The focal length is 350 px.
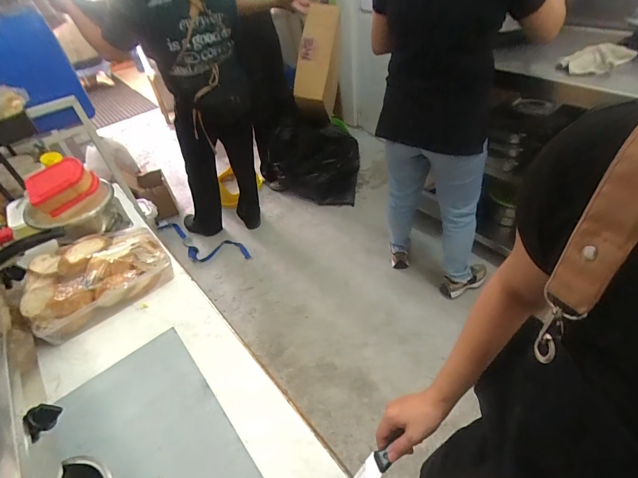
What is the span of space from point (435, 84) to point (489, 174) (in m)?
0.573

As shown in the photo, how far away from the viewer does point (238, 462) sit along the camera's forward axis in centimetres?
53.4

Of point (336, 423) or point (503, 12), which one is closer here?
point (503, 12)

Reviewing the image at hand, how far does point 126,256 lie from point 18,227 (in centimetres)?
39.1

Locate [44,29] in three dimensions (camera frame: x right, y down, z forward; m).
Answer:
(-0.875, -0.670, 1.111)

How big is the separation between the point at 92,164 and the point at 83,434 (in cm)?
169.1

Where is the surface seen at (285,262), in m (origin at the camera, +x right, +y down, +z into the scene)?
(-0.170, 0.118, 1.772)

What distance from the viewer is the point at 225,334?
698 mm

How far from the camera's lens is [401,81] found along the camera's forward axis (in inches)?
40.30

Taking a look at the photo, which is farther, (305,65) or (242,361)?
(305,65)

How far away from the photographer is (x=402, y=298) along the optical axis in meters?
1.556

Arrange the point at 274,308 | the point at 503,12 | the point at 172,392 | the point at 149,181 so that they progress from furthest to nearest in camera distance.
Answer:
the point at 149,181, the point at 274,308, the point at 503,12, the point at 172,392

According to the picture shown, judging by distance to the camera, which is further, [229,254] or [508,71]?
[229,254]

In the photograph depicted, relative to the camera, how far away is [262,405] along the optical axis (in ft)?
1.926

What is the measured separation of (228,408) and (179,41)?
1.199 metres

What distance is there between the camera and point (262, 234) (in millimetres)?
1922

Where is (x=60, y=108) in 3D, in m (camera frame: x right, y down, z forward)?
(-0.951, -0.482, 1.282)

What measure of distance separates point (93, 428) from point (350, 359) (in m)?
0.951

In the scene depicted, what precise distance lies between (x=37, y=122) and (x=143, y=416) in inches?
52.14

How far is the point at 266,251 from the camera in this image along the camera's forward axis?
1844 mm

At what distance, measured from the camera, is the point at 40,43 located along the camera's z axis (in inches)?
44.74

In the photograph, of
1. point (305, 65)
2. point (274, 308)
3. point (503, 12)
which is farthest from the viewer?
point (305, 65)

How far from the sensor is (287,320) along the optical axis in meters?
1.537
